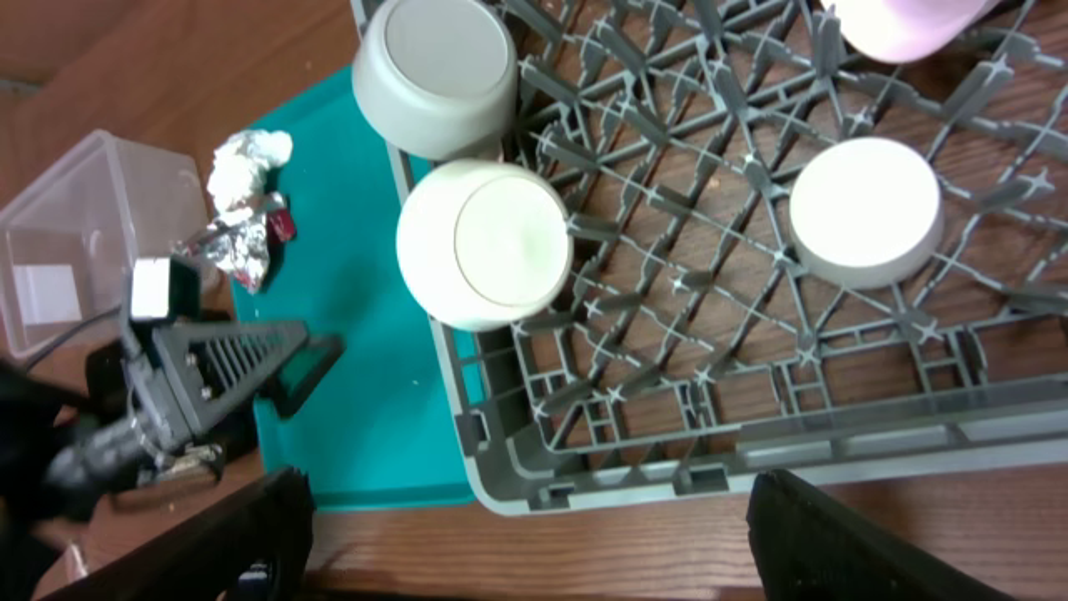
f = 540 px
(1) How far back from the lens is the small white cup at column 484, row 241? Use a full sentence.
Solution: Measured from the camera, the small white cup at column 484, row 241 is 32.8 cm away.
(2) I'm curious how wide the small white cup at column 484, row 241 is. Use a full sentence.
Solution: The estimated width of the small white cup at column 484, row 241 is 11.0 cm.
